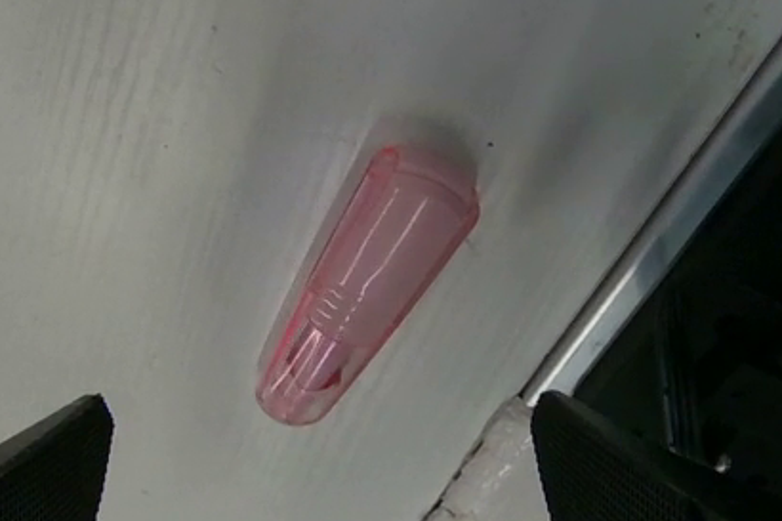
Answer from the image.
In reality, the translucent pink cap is 1 in wide.
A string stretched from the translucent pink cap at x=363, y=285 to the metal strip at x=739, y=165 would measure 3 in.
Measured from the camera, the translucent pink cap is 7 in away.
